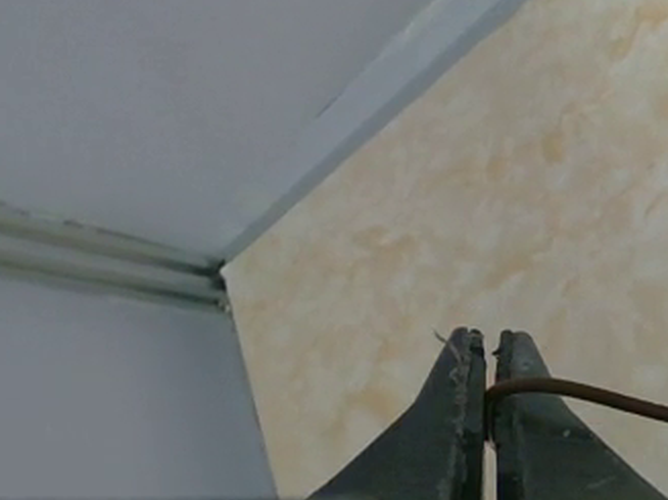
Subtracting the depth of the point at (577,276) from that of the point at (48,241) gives 16.7 cm.
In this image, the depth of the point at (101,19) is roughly 48.5 cm.
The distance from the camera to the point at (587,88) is 44.6 cm.
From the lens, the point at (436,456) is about 8.9 cm away.
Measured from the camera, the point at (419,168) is 52.3 cm away.
